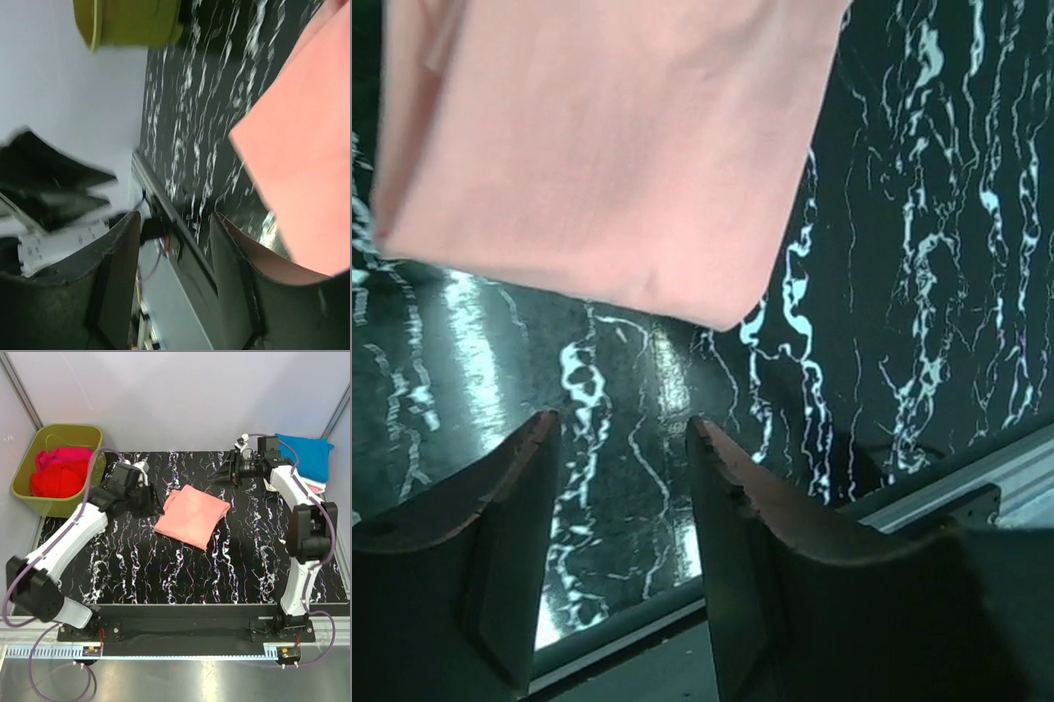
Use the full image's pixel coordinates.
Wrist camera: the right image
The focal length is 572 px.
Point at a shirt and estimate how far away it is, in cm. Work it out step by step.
Location: (600, 145)
Endpoints: (379, 139), (802, 167)
Apparent size = sqrt((802 - 379)**2 + (167 - 139)**2) = 424 px
Real size ~ 22.2 cm
Distance from the camera = focal length * real size / apparent size = 572 * 22.2 / 424 = 29.9 cm
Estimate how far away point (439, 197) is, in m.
0.253
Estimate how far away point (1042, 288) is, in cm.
54.5
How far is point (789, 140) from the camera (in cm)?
31.6
